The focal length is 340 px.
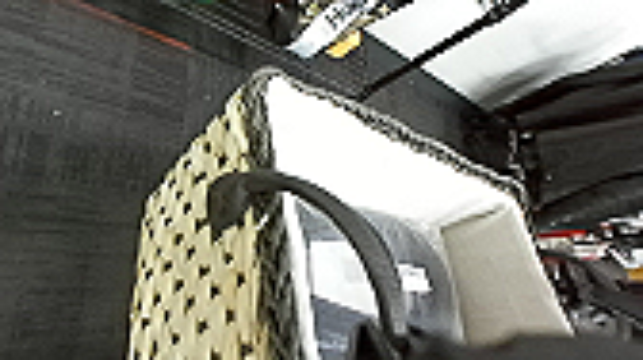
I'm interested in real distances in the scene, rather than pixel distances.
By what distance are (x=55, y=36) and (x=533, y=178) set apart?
64.63 inches

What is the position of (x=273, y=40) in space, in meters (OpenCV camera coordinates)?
(-0.099, -0.340, 0.780)

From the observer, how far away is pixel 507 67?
5.193ft

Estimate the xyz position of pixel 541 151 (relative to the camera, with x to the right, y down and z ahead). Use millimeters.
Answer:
(889, -152, 1355)

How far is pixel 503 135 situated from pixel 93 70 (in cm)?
213.8

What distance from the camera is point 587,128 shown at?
4.172 feet

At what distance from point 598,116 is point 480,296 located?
1.300 meters

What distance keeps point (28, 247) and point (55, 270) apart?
5.6cm

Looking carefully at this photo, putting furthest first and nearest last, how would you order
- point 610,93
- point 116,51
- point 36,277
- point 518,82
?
point 518,82 → point 610,93 → point 116,51 → point 36,277

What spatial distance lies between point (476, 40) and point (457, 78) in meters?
0.255

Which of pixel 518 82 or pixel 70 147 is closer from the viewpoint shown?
pixel 70 147

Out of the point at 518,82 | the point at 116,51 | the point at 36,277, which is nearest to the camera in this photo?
the point at 36,277

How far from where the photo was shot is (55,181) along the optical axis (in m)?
0.621

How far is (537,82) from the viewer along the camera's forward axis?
5.578ft

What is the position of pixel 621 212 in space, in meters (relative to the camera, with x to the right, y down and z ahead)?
(1.082, 0.082, 1.211)

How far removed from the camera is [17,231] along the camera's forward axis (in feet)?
1.864

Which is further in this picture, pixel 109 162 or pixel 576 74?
pixel 576 74

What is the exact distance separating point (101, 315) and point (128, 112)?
1.351ft

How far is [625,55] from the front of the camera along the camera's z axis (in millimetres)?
1530

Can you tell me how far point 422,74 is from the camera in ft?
5.207

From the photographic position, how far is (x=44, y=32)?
664 mm

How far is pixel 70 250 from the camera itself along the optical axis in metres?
0.610

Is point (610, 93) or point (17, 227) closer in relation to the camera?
point (17, 227)
